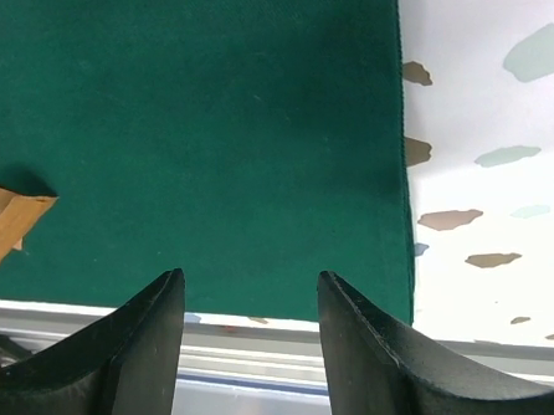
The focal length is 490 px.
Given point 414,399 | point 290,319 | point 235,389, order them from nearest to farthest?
point 414,399 → point 290,319 → point 235,389

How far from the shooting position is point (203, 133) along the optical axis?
0.152 m

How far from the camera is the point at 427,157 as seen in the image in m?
0.150

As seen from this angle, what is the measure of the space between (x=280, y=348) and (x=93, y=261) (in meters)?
0.130

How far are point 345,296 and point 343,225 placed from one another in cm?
6.4

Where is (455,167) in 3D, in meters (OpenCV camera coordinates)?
(0.054, -0.012, 0.152)

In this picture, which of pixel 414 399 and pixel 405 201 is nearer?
pixel 414 399

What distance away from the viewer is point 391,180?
0.157 meters

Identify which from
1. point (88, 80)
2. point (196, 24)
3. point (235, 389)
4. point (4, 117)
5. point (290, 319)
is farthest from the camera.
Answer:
point (235, 389)

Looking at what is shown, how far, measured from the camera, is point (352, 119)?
0.138 meters

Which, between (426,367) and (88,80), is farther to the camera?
(88,80)

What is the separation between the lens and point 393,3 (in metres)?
0.110

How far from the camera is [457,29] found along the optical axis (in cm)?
11.6

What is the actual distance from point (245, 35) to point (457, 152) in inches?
2.81

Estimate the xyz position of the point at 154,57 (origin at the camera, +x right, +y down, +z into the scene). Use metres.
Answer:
(-0.033, -0.040, 0.131)

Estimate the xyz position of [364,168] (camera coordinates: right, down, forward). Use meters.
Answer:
(0.027, -0.012, 0.154)

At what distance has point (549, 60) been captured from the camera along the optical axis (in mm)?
118

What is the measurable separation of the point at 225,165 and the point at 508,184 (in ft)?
0.294

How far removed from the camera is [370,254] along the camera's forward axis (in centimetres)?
19.2

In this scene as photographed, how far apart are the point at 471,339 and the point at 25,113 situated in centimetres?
22.5

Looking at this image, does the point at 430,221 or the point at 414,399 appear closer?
the point at 414,399

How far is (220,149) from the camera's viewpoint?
0.157 metres

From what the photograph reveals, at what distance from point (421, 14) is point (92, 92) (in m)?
0.094
